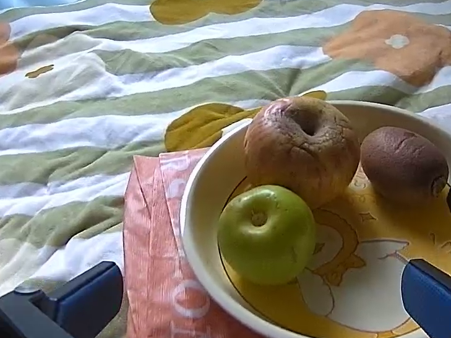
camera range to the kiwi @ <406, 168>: 27.6 centimeters
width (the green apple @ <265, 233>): 5.1 centimeters
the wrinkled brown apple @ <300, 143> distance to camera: 25.8 centimeters
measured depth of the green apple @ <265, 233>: 22.8 centimeters
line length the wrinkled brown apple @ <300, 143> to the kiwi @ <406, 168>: 7.2 centimeters
